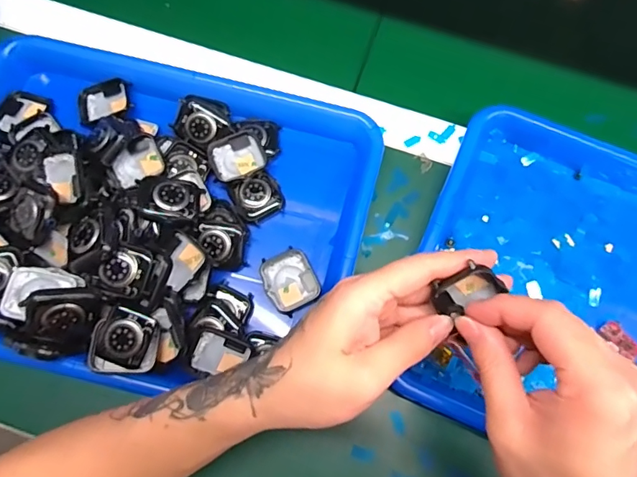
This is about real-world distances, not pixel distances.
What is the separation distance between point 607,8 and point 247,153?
922mm

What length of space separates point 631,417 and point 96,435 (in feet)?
0.90

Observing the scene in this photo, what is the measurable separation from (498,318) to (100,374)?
0.849 feet

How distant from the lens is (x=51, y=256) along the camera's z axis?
35.0 centimetres

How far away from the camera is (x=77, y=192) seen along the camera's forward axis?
0.35m

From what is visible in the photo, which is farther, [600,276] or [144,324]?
[600,276]

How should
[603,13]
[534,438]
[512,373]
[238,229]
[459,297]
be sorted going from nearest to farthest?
[534,438] < [512,373] < [459,297] < [238,229] < [603,13]

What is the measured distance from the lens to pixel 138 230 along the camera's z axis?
13.58 inches

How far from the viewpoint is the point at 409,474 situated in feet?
1.09

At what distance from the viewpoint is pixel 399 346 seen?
0.25 metres

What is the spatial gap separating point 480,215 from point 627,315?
13.8 cm

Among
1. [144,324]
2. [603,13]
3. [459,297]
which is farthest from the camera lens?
[603,13]

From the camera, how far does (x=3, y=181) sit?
14.29 inches

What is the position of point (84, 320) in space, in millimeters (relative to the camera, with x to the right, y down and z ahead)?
(-155, 55, 323)

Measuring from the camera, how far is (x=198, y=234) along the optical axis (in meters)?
0.36

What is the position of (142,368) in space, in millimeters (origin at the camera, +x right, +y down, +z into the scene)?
(-117, 88, 323)

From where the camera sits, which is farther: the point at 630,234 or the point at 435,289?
the point at 630,234

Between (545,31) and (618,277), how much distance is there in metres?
0.83

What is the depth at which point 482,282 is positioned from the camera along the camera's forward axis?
0.26 m

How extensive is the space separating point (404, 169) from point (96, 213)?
9.47 inches

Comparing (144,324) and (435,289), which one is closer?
(435,289)

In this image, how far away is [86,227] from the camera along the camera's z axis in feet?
1.10

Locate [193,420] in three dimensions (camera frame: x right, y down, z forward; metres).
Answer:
(-0.067, 0.099, 0.260)
